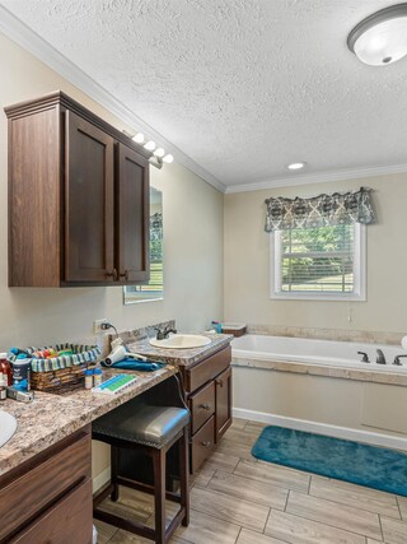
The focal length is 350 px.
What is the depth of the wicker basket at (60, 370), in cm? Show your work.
Endpoints: (28, 359), (99, 359)
True span ≈ 30.1 cm
Span in the image = 99 - 28 = 71 px
Depth = focal length * true span / span in the image = 350 * 30.1 / 71 = 148.4 cm
